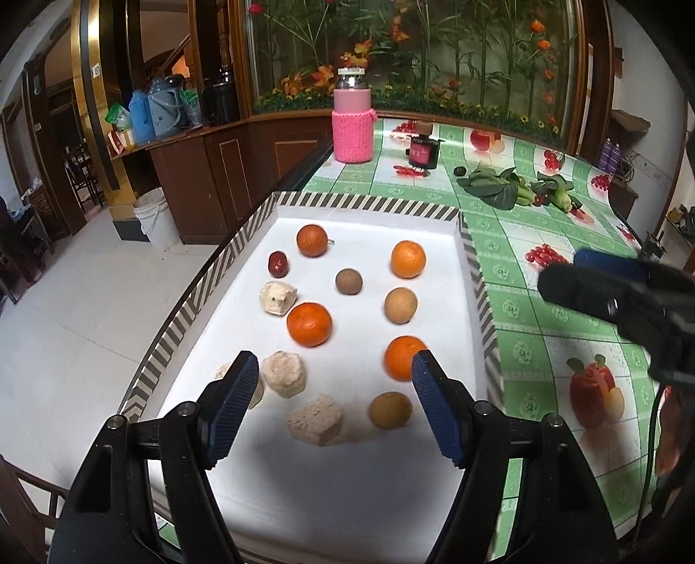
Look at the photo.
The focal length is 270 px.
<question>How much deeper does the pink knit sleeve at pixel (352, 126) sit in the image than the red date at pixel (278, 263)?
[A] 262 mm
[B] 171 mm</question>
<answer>[B]</answer>
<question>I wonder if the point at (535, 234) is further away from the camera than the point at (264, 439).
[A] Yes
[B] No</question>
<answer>[A]</answer>
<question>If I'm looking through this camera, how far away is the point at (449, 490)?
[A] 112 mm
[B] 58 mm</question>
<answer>[A]</answer>
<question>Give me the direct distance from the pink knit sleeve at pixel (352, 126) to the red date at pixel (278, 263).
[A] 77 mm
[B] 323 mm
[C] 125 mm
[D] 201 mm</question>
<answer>[B]</answer>
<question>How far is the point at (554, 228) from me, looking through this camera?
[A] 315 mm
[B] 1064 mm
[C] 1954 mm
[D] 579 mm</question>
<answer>[A]</answer>
